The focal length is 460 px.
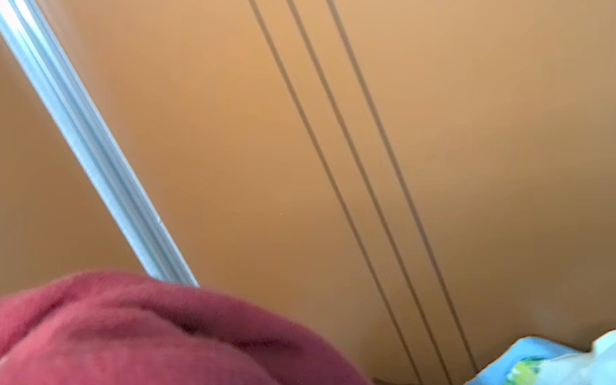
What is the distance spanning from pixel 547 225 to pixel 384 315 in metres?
0.221

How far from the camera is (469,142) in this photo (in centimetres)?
42.4

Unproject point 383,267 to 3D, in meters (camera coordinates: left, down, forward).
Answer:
(-0.079, 0.078, 0.549)

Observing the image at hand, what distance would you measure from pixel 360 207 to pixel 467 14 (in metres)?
0.216

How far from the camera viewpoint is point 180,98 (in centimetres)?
55.0

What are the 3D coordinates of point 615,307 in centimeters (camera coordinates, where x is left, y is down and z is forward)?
(-25.6, 9.1, 44.9)

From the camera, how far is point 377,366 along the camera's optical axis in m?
0.648

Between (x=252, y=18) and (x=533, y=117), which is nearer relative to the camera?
(x=533, y=117)

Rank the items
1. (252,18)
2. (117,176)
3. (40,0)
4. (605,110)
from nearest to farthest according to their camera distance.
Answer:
(605,110), (252,18), (40,0), (117,176)

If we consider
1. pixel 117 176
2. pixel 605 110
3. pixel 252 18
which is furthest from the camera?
pixel 117 176

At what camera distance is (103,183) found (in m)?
0.658

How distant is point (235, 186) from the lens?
0.590 metres

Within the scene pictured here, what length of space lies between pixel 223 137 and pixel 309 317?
0.271 m

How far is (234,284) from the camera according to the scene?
0.709m

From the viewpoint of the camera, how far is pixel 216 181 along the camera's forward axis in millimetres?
601

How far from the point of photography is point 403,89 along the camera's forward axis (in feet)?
1.390

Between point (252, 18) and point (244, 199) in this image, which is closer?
point (252, 18)

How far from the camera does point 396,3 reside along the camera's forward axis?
38.5 centimetres

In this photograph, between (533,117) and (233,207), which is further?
(233,207)

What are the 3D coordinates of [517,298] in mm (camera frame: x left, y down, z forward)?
(-195, 94, 490)

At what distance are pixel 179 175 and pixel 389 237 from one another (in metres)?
0.296

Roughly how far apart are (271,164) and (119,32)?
24.5 cm

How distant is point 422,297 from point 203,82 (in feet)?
1.099
